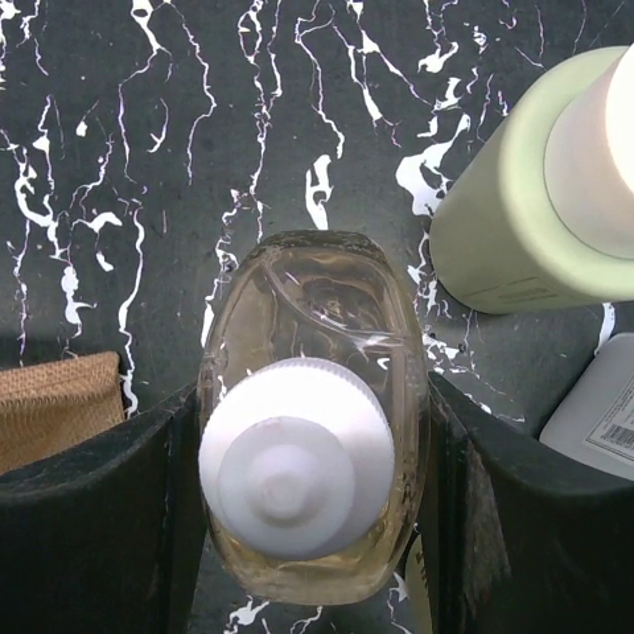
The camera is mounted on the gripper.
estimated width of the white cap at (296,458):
0.033 m
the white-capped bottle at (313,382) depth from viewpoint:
0.088 m
